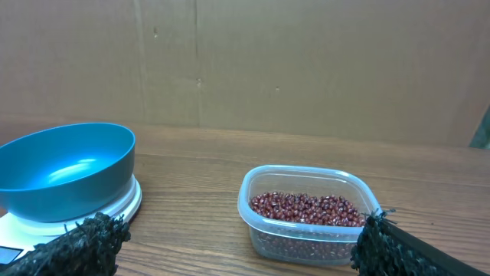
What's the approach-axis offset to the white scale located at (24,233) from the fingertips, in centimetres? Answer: 13.9 centimetres forward.
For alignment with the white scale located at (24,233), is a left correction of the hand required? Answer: Yes
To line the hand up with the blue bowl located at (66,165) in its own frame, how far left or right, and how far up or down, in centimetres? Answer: The alignment correction needed for the blue bowl located at (66,165) in the end effector's frame is 27.0 centimetres left and 12.5 centimetres down.
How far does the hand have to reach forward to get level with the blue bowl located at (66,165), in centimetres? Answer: About 25.1 centimetres along the axis.
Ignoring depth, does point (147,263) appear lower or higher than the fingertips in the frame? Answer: In the frame, point (147,263) appears lower than the fingertips.
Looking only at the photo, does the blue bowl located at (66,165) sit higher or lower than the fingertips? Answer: The blue bowl located at (66,165) is higher in the photo.
